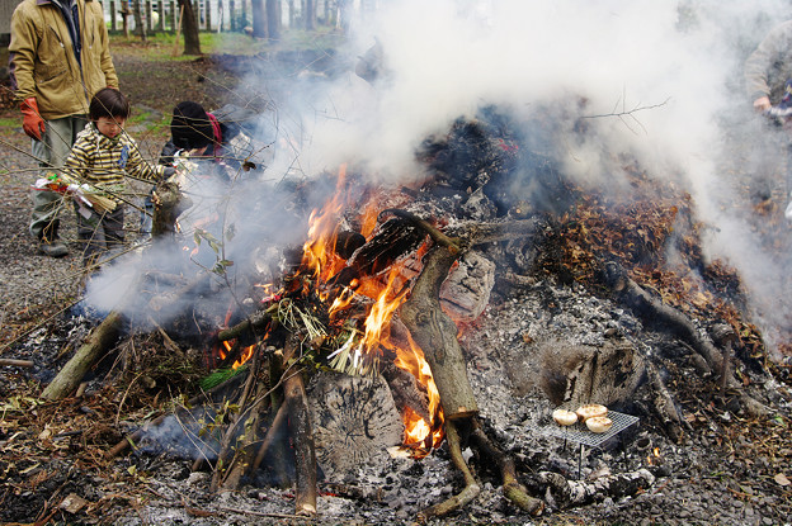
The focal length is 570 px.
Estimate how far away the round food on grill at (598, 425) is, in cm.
328.7
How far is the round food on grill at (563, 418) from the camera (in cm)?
340.8
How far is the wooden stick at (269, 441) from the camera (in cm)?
334.5
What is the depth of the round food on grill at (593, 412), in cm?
340.2
